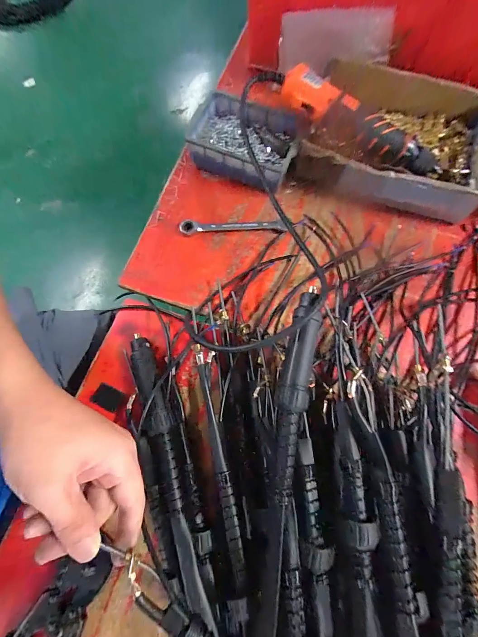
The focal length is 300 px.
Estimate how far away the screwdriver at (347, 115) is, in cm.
38.4
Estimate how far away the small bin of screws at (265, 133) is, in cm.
42.0
